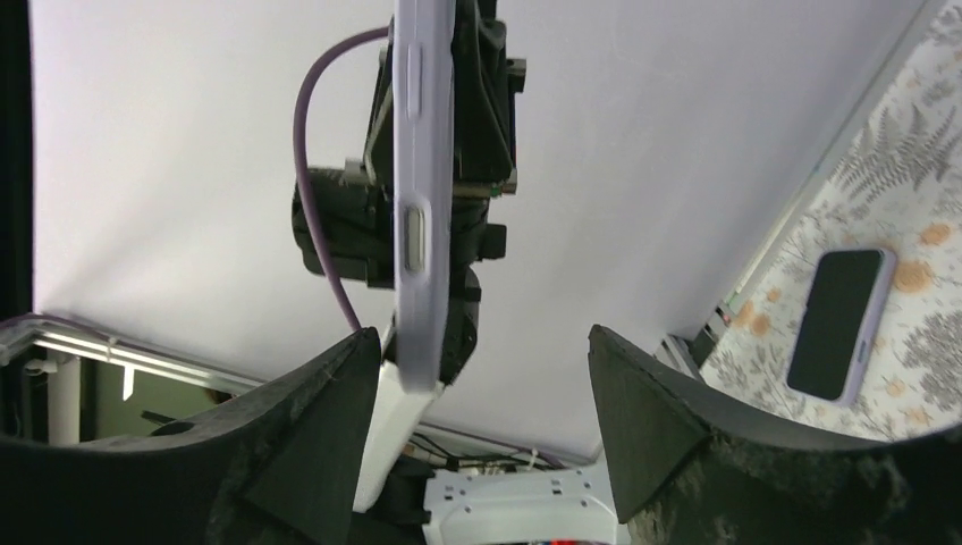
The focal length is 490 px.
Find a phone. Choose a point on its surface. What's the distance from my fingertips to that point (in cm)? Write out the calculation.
Where the fingertips would meet: at (483, 338), depth ~ 14.9 cm
Phone: at (853, 271), depth ~ 45.9 cm
Ahead = object depth - fingertip depth = 45.9 - 14.9 = 31.0 cm
Right of the fingertips ~ 34.9 cm
Down from the fingertips ~ -2.4 cm
Total distance = sqrt(ahead**2 + right**2 + down**2) = sqrt(31.0**2 + 34.9**2 + (-2.4)**2) = 46.7 cm
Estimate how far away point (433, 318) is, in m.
0.137
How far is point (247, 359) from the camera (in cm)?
77.5
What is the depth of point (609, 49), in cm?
57.8
